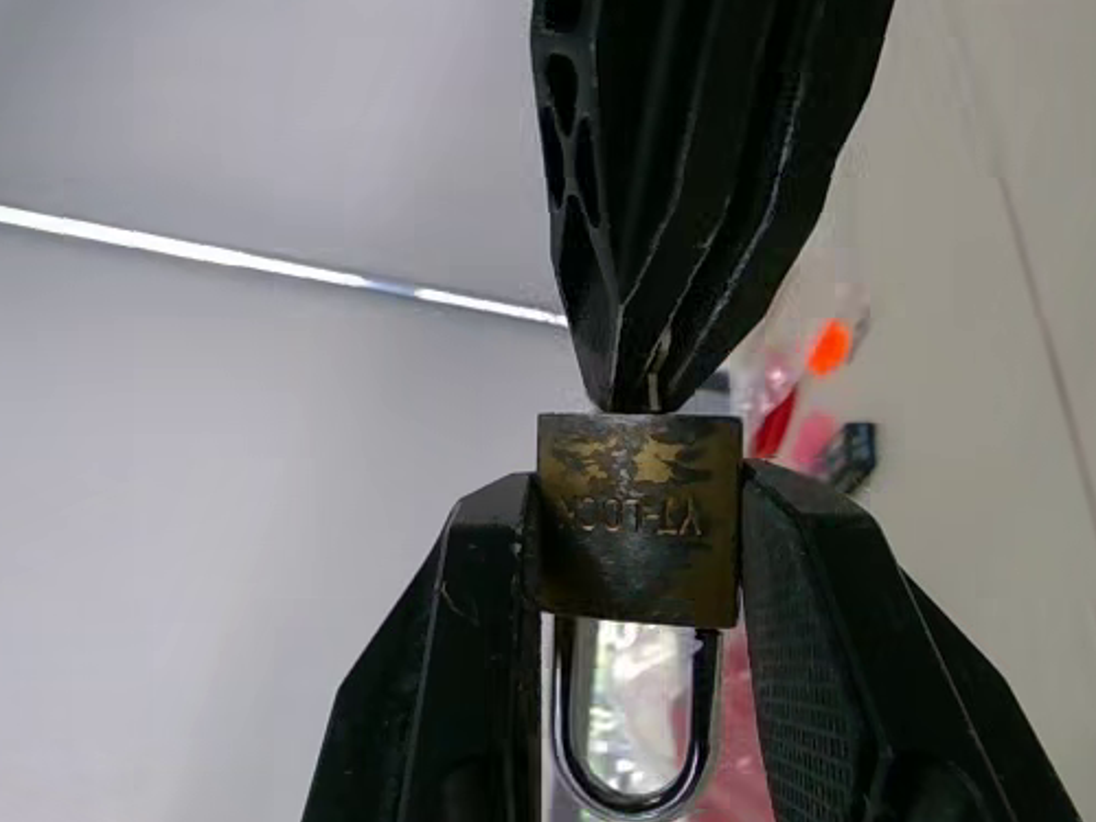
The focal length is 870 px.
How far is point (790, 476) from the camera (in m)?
0.094
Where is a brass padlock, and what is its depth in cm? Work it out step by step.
Location: (638, 489)
Endpoints: (635, 621), (640, 418)
Apparent size = √((640 - 635)² + (621 - 418)²) = 203 px
Physical size ≈ 2.3 cm
Distance from the camera = focal length · physical size / apparent size = 870 · 2.3 / 203 = 9.9 cm
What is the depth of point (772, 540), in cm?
8.4
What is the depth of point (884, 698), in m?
0.061
